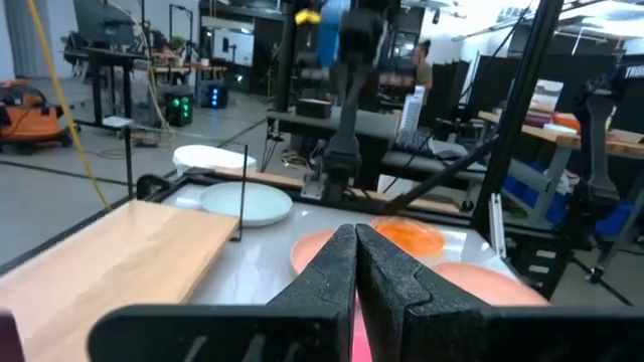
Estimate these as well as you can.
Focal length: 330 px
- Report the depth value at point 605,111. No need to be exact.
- 0.7 meters
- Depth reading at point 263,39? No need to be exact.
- 4.7 meters
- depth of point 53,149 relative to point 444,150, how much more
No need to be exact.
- 1.9 meters
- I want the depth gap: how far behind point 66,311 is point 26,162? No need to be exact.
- 2.5 meters
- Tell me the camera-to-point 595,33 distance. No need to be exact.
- 3.0 meters
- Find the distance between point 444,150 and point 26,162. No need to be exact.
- 3.4 meters
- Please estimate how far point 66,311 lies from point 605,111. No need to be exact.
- 1.0 meters
